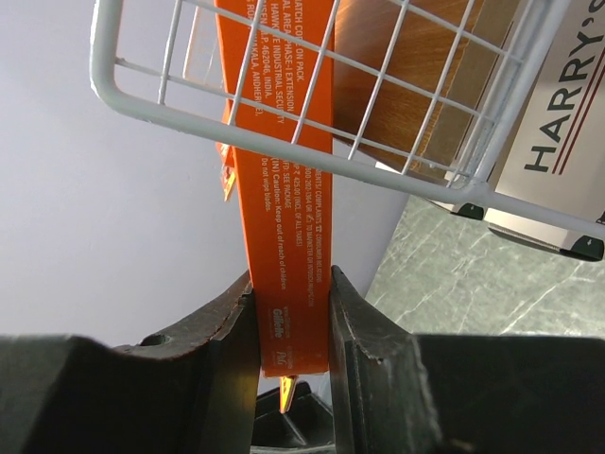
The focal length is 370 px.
Camera-to-surface at 385,215 range in centimeters?
about 86cm
Does the surface at 286,341 or the surface at 83,235 sit farther from the camera?
the surface at 83,235
Is the surface at 49,72 nearer than 80cm to the camera or not?
yes
